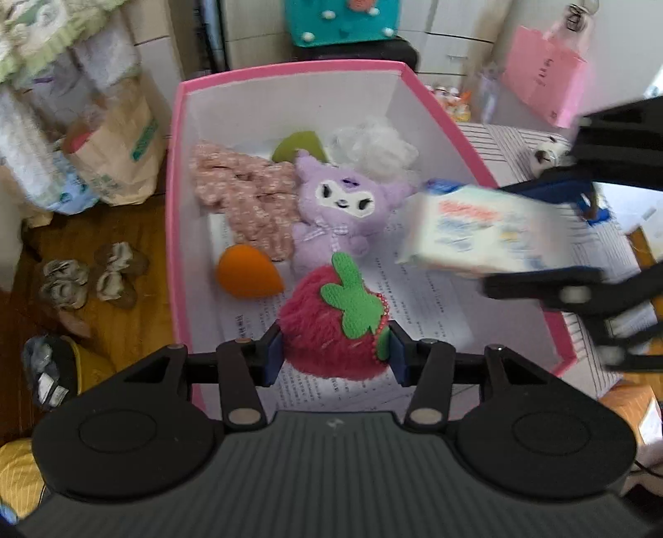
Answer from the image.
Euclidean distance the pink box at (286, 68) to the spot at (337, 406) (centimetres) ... 27.4
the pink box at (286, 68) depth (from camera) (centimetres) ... 22.6
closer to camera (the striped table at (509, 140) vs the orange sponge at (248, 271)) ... orange sponge
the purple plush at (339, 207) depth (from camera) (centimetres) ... 24.4
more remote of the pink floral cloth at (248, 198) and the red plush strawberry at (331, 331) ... pink floral cloth
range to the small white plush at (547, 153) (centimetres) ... 30.1
